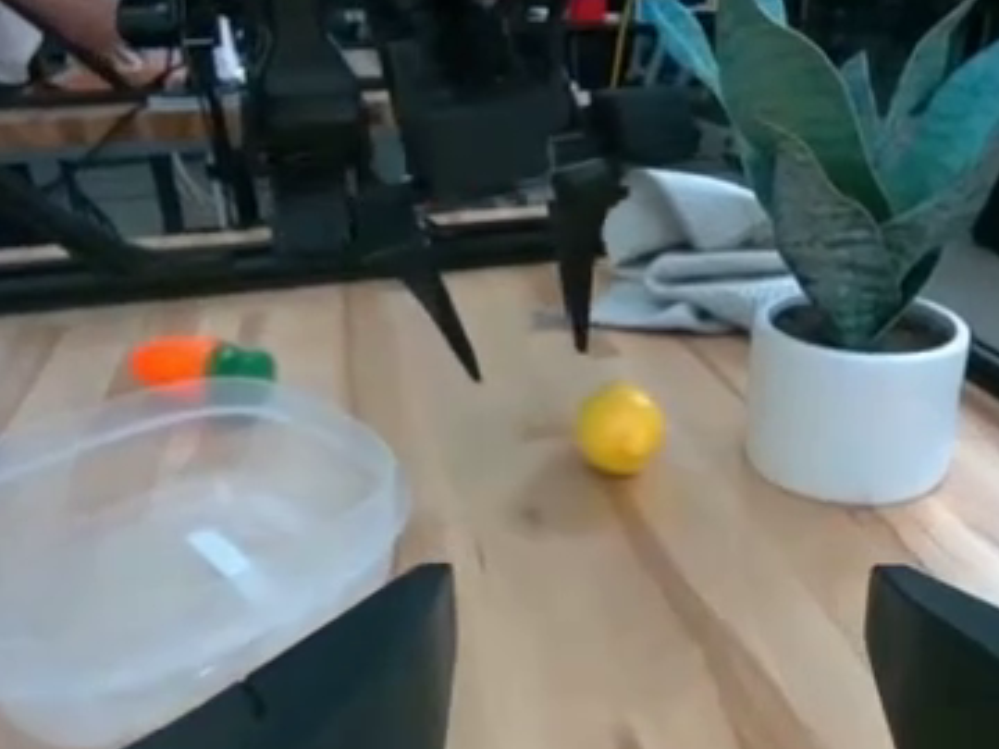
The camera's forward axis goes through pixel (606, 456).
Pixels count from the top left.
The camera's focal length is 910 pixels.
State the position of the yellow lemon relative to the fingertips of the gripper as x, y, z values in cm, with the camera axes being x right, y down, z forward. (-0.1, -2.8, 31.8)
